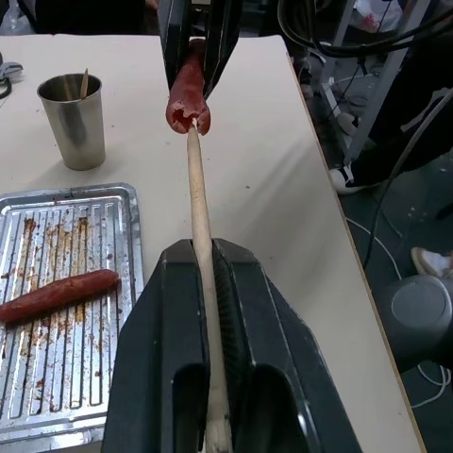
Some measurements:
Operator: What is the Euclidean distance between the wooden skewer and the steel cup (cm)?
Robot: Roughly 28 centimetres.
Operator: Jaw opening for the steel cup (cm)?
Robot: It measures about 5 centimetres.
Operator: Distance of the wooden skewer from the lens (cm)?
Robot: I'd estimate 10 centimetres.
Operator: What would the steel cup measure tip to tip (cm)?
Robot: It measures roughly 10 centimetres.
